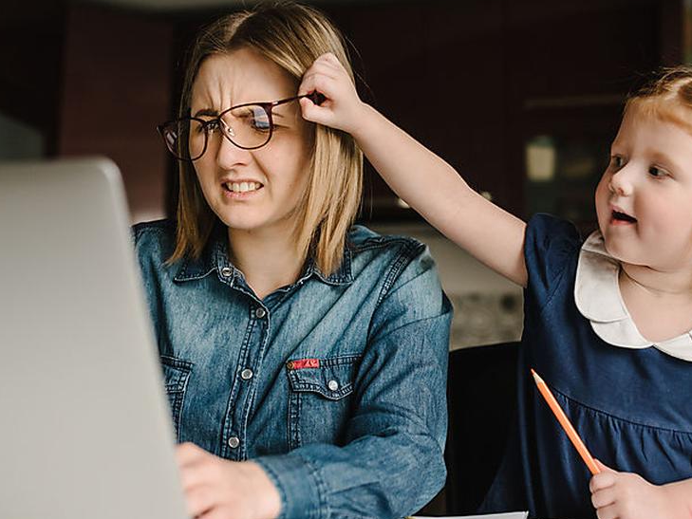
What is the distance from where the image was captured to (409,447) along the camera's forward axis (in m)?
0.86

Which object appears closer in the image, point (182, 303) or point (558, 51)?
point (182, 303)

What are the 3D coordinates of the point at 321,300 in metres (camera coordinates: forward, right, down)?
(1.05, -0.03, 0.04)

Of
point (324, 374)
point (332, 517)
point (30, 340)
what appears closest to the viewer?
point (30, 340)

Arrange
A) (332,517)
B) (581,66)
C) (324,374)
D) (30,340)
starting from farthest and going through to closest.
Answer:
1. (581,66)
2. (324,374)
3. (332,517)
4. (30,340)

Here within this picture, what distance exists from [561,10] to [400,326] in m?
2.69

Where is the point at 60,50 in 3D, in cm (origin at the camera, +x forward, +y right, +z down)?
(360, -106, -78)

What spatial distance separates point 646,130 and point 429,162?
8.9 inches

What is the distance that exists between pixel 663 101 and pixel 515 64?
245cm

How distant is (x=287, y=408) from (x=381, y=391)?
120mm

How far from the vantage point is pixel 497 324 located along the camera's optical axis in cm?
356

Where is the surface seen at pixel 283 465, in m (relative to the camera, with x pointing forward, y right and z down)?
(0.72, -0.05, 0.15)

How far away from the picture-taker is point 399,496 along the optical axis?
0.82m

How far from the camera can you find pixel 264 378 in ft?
3.37

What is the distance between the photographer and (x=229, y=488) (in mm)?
637

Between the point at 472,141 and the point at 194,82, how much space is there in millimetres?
2327

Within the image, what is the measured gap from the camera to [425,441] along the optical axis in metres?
0.88

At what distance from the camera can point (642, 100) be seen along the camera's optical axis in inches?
41.2

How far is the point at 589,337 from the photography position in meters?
1.05

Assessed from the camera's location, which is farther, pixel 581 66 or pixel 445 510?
pixel 581 66

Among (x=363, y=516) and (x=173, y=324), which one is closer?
(x=363, y=516)

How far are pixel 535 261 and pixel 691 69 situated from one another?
0.28 metres

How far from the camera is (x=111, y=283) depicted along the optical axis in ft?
1.47
